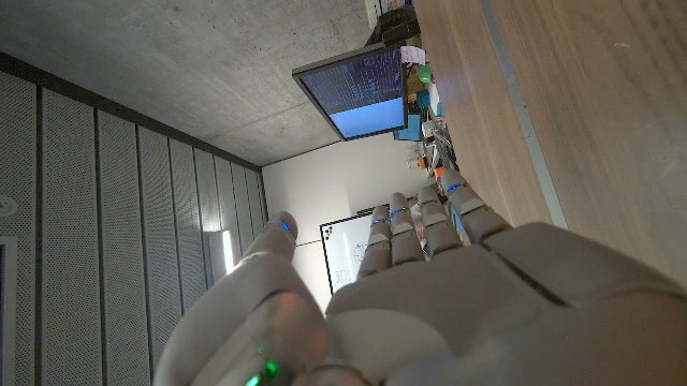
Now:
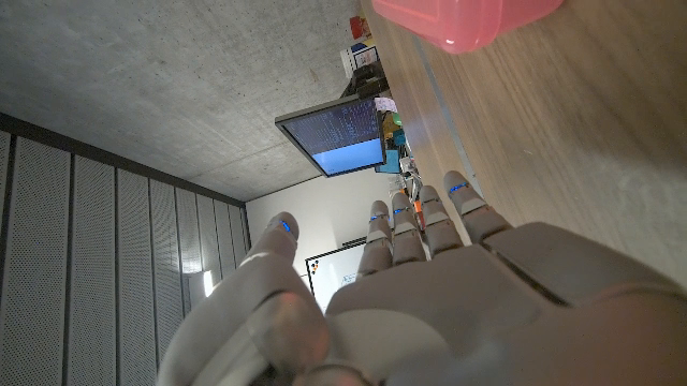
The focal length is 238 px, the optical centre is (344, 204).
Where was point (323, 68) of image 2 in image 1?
[344, 18]
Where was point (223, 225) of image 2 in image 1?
[241, 189]
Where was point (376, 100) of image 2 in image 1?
[402, 49]
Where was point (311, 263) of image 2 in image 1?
[325, 229]
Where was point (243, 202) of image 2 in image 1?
[259, 166]
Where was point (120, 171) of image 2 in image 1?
[141, 128]
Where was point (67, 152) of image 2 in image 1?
[89, 107]
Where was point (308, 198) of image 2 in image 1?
[324, 164]
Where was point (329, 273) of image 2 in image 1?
[342, 241]
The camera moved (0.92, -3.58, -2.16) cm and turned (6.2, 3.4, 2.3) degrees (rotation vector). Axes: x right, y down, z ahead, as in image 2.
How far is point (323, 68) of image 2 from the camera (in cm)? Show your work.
Match in image 1: (344, 18)
Lens distortion: small, but non-square pixels can throw off triangulation
Estimated depth: about 126.8 cm
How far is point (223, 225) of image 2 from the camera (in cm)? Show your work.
Match in image 1: (241, 189)
Lens distortion: small
Corrected for the turn = (241, 189) rotated by (-6.2, -3.4, -2.3) degrees = (224, 219)
Disparity in y = 219 - 225 = -6 px, too small to triangulate
Estimated depth: about 217.3 cm
